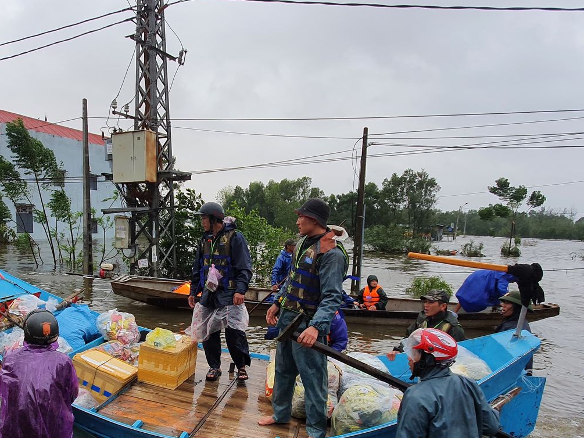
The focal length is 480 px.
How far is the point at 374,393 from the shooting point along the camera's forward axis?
4112mm

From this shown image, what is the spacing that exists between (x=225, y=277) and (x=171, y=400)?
143 cm

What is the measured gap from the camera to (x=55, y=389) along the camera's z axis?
3.50 metres

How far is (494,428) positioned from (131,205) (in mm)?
13438

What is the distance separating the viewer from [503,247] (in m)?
45.7

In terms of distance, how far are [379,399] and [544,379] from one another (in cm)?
138

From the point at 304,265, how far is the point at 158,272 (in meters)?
11.7

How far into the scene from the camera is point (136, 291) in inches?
518

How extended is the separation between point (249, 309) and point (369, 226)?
37716 millimetres

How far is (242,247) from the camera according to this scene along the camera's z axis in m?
5.20

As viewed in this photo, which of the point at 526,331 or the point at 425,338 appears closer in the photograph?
the point at 425,338

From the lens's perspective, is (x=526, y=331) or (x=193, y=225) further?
(x=193, y=225)

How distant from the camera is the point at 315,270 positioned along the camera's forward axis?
428 cm

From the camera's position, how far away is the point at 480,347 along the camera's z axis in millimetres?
5376

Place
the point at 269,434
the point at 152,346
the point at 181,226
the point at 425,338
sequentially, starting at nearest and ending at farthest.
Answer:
the point at 425,338 → the point at 269,434 → the point at 152,346 → the point at 181,226

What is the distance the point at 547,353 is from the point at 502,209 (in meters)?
33.1

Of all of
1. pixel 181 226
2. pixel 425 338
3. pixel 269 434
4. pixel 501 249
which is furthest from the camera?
pixel 501 249

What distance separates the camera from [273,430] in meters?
4.24

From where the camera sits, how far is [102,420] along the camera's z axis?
4024 mm

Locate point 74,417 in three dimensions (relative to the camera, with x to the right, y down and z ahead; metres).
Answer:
(-2.13, 1.95, 4.22)

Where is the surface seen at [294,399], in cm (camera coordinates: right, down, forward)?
(1, 174, 445)

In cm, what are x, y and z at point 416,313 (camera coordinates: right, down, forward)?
(300, 246, 1243)

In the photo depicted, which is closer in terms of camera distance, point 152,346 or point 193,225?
point 152,346
